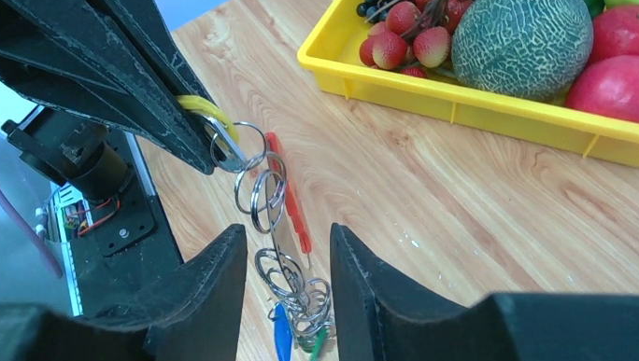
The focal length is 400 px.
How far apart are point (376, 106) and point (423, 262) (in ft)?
0.652

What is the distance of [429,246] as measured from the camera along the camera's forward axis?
0.387 m

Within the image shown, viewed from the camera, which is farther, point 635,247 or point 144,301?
point 635,247

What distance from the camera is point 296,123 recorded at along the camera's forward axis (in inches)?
19.58

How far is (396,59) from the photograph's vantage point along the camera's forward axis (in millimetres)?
448

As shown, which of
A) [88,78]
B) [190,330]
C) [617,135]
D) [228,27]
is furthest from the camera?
[228,27]

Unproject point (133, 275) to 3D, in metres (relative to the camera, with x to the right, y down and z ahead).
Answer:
(-0.204, 0.104, 0.422)

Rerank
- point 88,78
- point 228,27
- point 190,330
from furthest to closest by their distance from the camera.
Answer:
point 228,27 > point 88,78 > point 190,330

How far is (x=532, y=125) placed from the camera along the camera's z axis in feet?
1.306

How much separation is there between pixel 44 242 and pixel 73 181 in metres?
0.112

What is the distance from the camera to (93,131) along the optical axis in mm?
399

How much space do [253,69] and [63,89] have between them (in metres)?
0.447

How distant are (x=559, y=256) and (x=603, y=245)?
0.038 m

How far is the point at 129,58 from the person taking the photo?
109mm

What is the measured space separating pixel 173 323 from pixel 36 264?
51.4 centimetres

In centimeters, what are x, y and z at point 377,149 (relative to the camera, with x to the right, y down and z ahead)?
(6.4, -3.4, 45.5)

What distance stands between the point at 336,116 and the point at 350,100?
2.9cm

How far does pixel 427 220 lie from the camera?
40.2 centimetres

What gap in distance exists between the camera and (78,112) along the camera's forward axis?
136 mm

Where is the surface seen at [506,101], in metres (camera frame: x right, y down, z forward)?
(0.170, -0.072, 0.380)

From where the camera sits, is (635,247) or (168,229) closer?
(635,247)

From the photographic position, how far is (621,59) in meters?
0.366

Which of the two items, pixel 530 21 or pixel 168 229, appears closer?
pixel 530 21
